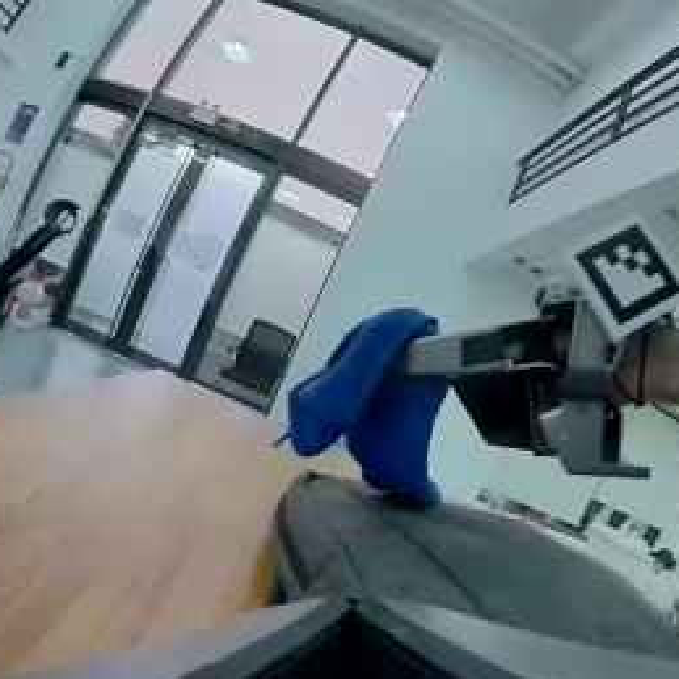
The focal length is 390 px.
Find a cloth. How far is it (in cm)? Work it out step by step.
Position in the image: (376, 394)
Endpoints: (362, 470), (377, 316)
Size in the image = √((377 - 362)² + (470 - 316)²) = 155 px
Actual size ≈ 12.1 cm
Distance from the camera = focal length · actual size / size in the image = 390 · 12.1 / 155 = 30.4 cm
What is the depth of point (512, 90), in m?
3.593
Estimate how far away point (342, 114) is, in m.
3.785
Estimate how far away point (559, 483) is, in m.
4.391
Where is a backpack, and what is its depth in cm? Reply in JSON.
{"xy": [512, 562], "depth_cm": 23.1}
